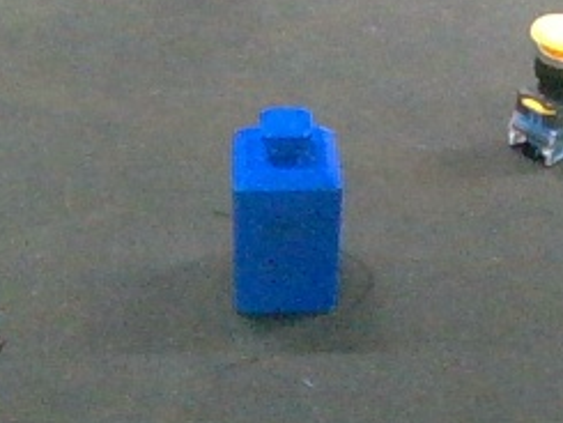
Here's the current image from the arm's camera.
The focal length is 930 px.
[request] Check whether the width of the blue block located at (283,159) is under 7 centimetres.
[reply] yes
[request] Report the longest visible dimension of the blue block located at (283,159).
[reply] 9.3 centimetres
